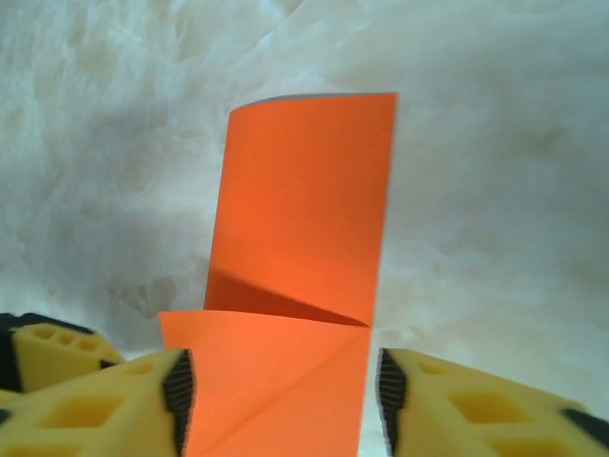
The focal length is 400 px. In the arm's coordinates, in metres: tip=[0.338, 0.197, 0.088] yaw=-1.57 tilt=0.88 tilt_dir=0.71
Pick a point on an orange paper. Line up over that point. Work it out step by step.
Orange paper: pixel (278, 340)
Spot straight below the gripper: (409, 335)
Offset right in the image ≈ -0.063 m
Offset up in the image ≈ -0.006 m
Image right, in the arm's axes = (cos(yaw), sin(yaw)) = (cos(-1.57), sin(-1.57)) = (0.001, -1.000)
Image up, in the arm's axes = (-sin(yaw), cos(yaw)) = (1.000, 0.001)
Move = offset right · image right + offset up · image up = -0.063 · (0.001, -1.000) + (-0.006) · (1.000, 0.001) = (-0.006, 0.063) m
Target = tip + move = (0.338, 0.197) + (-0.006, 0.063) = (0.332, 0.260) m
Length of the move = √((-0.006)² + 0.063²) = 0.063 m
Already lined up (within 0.02 m)? 0.063 ≥ 0.02, so no
